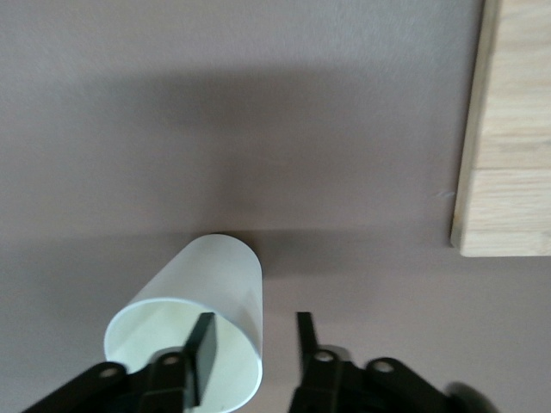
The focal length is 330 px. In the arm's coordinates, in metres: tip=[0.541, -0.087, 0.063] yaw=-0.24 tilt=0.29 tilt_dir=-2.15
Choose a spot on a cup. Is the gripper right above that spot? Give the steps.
Cup: at (215, 274)
Spot straight below the gripper: (255, 329)
Gap right in the image ≈ -0.021 m
Gap up in the image ≈ 0.023 m
Image right, in the arm's axes = (cos(yaw), sin(yaw)) = (cos(-0.24), sin(-0.24)) = (0.971, -0.238)
Image up, in the arm's axes = (-sin(yaw), cos(yaw)) = (0.238, 0.971)
Move = gap right × image right + gap up × image up = -0.021 × (0.971, -0.238) + 0.023 × (0.238, 0.971) = (-0.015, 0.027) m
New position = tip + move = (0.541, -0.087) + (-0.015, 0.027) = (0.526, -0.060) m
Distance to move = √((-0.015)² + 0.027²) = 0.031 m
Lined up (within 0.02 m)? 0.031 ≥ 0.02, so no
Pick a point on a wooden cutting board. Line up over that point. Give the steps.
Wooden cutting board: at (502, 218)
Spot straight below the gripper: (255, 329)
Gap right in the image ≈ 0.132 m
Gap up in the image ≈ 0.041 m
Image right, in the arm's axes = (cos(yaw), sin(yaw)) = (cos(-0.24), sin(-0.24)) = (0.971, -0.238)
Image up, in the arm's axes = (-sin(yaw), cos(yaw)) = (0.238, 0.971)
Move = gap right × image right + gap up × image up = 0.132 × (0.971, -0.238) + 0.041 × (0.238, 0.971) = (0.138, 0.008) m
New position = tip + move = (0.541, -0.087) + (0.138, 0.008) = (0.679, -0.079) m
Distance to move = √(0.138² + 0.008²) = 0.138 m
Lined up before the move (within 0.02 m)? 0.138 ≥ 0.02, so no
